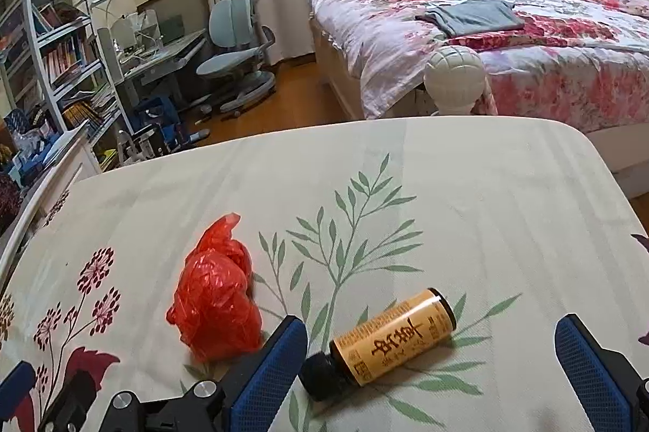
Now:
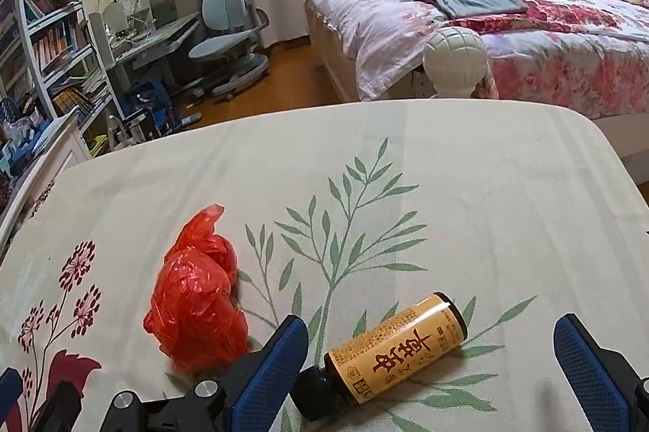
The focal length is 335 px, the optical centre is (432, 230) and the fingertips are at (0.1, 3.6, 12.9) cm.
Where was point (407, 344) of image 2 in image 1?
[402, 331]
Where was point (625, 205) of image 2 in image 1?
[611, 210]
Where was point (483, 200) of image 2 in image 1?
[475, 209]
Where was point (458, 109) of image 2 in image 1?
[452, 125]
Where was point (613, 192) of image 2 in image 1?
[600, 199]
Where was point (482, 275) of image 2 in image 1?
[472, 274]
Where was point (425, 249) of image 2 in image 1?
[421, 253]
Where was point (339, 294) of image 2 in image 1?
[344, 292]
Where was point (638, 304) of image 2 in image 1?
[621, 302]
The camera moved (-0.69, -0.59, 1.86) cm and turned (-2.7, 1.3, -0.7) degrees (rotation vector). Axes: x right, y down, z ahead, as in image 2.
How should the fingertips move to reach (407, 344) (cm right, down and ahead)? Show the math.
In image 1: (402, 331)
Lens distortion: small
With the camera's turn undone = (402, 331) rotated by (2.7, -1.3, 0.7) degrees = (394, 314)
Shift in y = 314 - 344 = -30 px
Pixels from centre = 314 - 230 = 84 px
Depth = (focal length × move down - pixels from centre × move ahead) / shift = (335 × (-0.59) - 84 × 1.86) / (-30) = (-197.65 - 156.24) / (-30) = -353.89 / (-30) = 11.8 cm
Right of the camera ≈ -0.9 cm
Down from the camera ≈ 4.2 cm
From the fingertips = (right, down, depth) - fingertips = (-0.9, 4.2, 11.8) - (0.1, 3.6, 12.9) = (-1.0, 0.6, -1.1) cm
Would the fingertips close on that exact spot? yes
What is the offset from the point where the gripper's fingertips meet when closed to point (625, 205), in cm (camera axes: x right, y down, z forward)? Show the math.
In image 1: (611, 210)
Lens distortion: too large to triangulate
Depth by eye ≈ 19.5 cm
Right of the camera ≈ 12.8 cm
Down from the camera ≈ -1.7 cm
From the fingertips = (right, down, depth) - fingertips = (12.8, -1.7, 19.5) - (0.1, 3.6, 12.9) = (12.7, -5.3, 6.6) cm
Would the fingertips close on that exact spot? no
